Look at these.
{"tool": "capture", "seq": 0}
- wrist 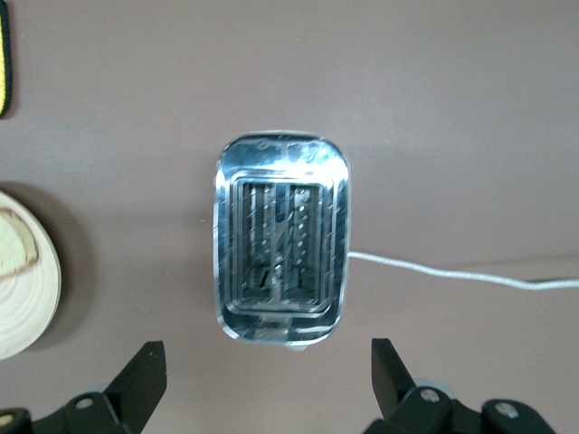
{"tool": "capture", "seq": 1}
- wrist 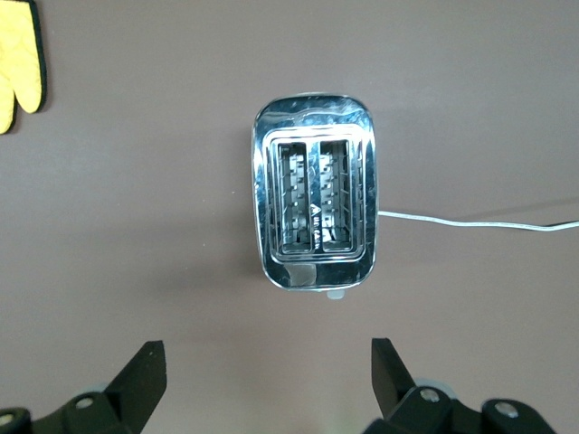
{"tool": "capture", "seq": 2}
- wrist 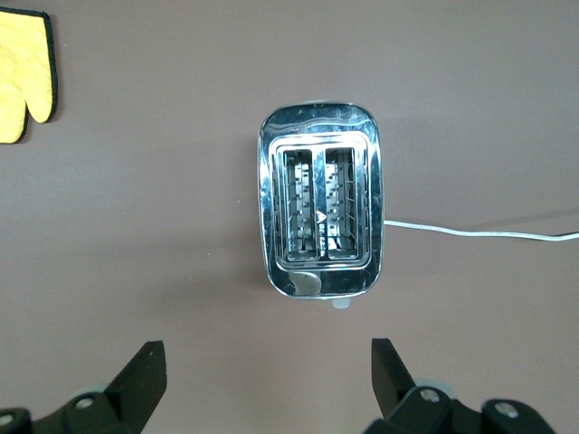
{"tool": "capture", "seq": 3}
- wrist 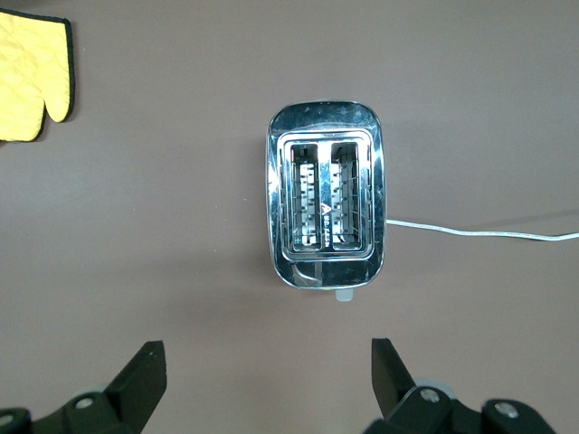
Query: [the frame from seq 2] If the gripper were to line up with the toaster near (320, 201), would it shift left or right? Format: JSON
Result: {"answer": "right"}
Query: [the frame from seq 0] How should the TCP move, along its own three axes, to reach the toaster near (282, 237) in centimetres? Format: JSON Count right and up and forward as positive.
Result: {"right_cm": 0, "up_cm": 1, "forward_cm": 24}
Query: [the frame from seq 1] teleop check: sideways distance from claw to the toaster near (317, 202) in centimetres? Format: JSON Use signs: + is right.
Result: {"right_cm": 5}
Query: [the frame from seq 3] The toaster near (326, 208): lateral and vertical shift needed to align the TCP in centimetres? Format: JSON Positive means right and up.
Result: {"right_cm": 6, "up_cm": 4}
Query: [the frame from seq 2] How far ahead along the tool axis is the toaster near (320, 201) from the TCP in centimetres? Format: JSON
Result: {"answer_cm": 28}
